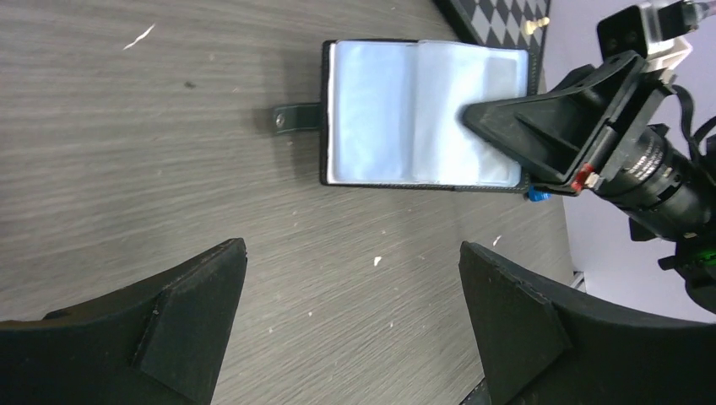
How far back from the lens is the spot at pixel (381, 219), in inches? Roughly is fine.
Close to 13 inches.
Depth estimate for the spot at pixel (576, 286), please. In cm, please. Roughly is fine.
It's about 69 centimeters away.
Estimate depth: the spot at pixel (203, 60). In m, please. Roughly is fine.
Around 0.24 meters.
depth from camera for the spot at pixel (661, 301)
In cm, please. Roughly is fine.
64 centimeters from the camera.
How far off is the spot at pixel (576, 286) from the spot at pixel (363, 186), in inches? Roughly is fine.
Around 25 inches, point to point.
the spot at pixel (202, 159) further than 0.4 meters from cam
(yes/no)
No
